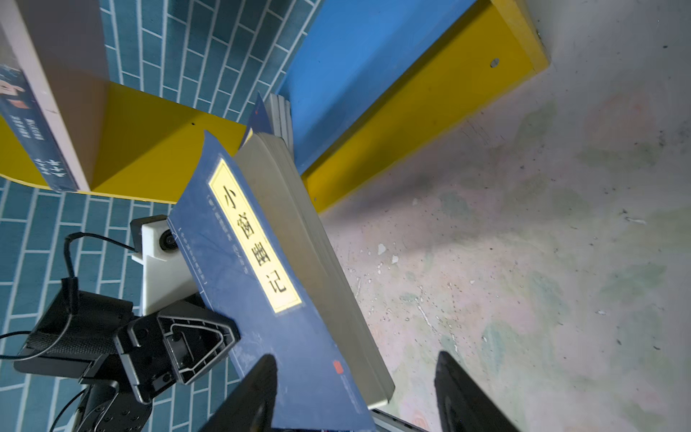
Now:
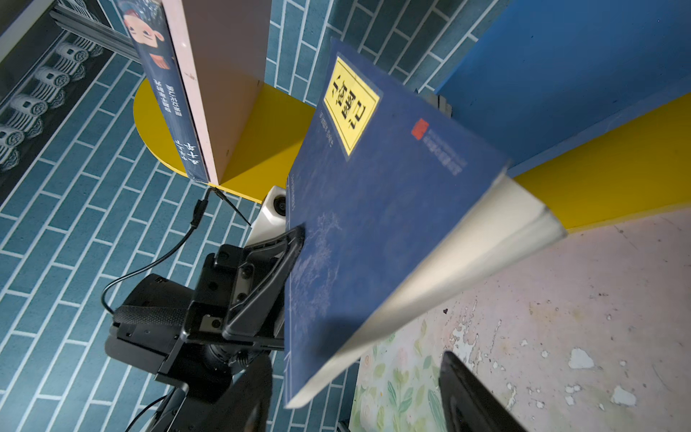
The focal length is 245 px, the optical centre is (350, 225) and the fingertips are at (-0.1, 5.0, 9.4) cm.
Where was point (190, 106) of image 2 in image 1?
[52, 132]
